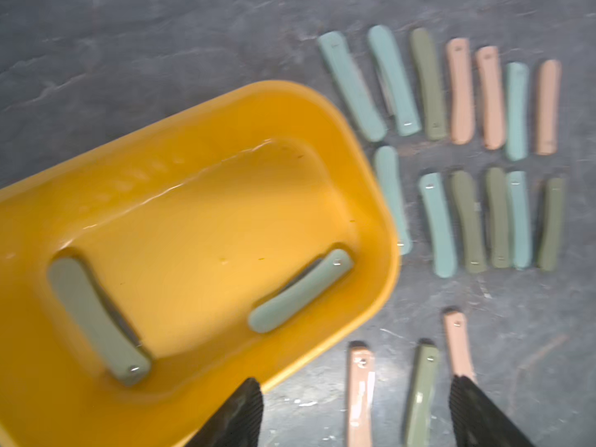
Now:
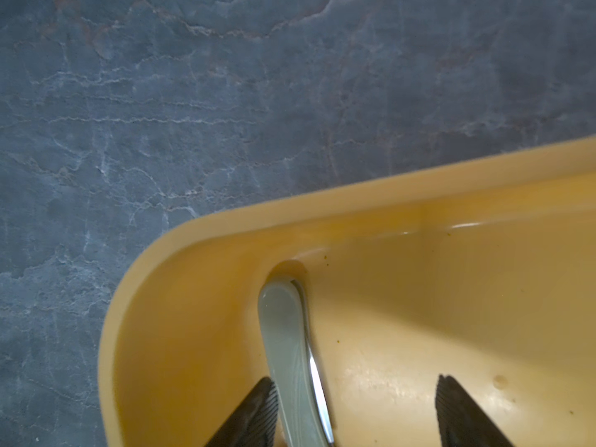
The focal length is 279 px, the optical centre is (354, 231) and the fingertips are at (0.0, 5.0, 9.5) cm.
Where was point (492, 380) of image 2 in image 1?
[220, 260]
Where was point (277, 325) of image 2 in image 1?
[68, 288]
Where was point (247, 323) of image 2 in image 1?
[42, 295]
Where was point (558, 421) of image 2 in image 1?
[257, 264]
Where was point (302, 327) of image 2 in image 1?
[90, 283]
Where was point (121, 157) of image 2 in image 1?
out of view
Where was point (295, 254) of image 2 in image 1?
[62, 245]
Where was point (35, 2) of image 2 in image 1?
out of view
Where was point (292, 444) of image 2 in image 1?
[108, 360]
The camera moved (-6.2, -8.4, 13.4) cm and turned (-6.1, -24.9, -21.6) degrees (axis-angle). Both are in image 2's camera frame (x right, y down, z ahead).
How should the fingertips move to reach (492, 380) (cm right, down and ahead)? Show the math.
Same point in image 1: (220, 260)
Lens distortion: small
Corrected for the turn = (220, 260) rotated by (6.1, 24.9, 21.6) degrees = (352, 204)
Shift in y = 204 − 380 = -176 px
Pixels from centre = 204 − 231 = -27 px
Depth = (focal length × move down − pixels from centre × move ahead) ÷ shift = (279 × (-8.4) − (-27) × 13.4) ÷ (-176) = (-2343.6 − (-361.8)) ÷ (-176) = -1981.8 ÷ (-176) = 11.3 cm
Right of the camera ≈ 5.7 cm
Down from the camera ≈ 5.7 cm
From the fingertips = (right, down, depth) − fingertips = (5.7, 5.7, 11.3) − (0.0, 5.0, 9.5) = (5.7, 0.7, 1.8) cm
Between the fingers? no
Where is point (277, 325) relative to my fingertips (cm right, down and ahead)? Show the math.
Same point in image 1: (68, 288)
Lens distortion: small
Corrected for the turn = (68, 288) rotated by (6.1, 24.9, 21.6) degrees = (250, 185)
Shift in y = 185 − 325 = -140 px
Pixels from centre = 185 − 231 = -46 px
Depth = (focal length × move down − pixels from centre × move ahead) ÷ shift = (279 × (-8.4) − (-46) × 13.4) ÷ (-140) = (-2343.6 − (-616.4)) ÷ (-140) = -1727.2 ÷ (-140) = 12.3 cm
Right of the camera ≈ -3.4 cm
Down from the camera ≈ 3.9 cm
From the fingertips = (right, down, depth) − fingertips = (-3.4, 3.9, 12.3) − (0.0, 5.0, 9.5) = (-3.4, -1.1, 2.8) cm
Between the fingers? no
